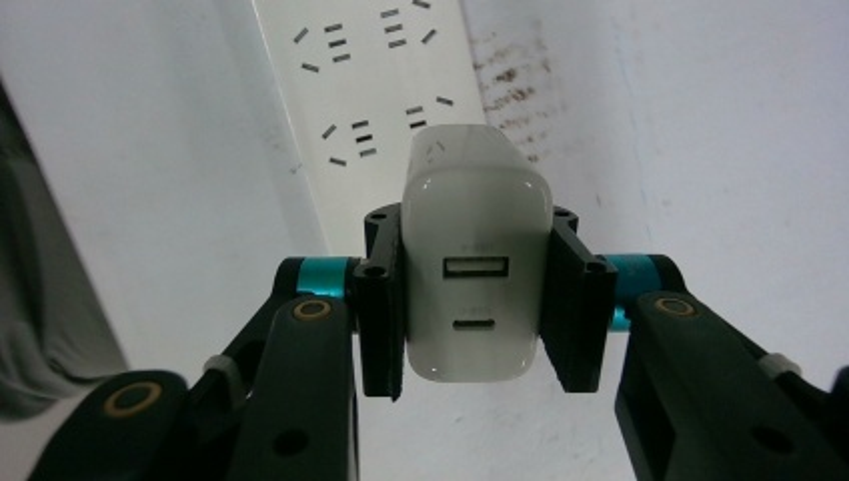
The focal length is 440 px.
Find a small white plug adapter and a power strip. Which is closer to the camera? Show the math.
Small white plug adapter: pixel (475, 207), depth ~ 8.9 cm
Power strip: pixel (369, 57), depth ~ 19.2 cm
Comparison: 8.9 < 19.2
Closer to the camera: small white plug adapter
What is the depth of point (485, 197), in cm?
8.9
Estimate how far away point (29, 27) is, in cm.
20.3
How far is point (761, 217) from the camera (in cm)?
24.9
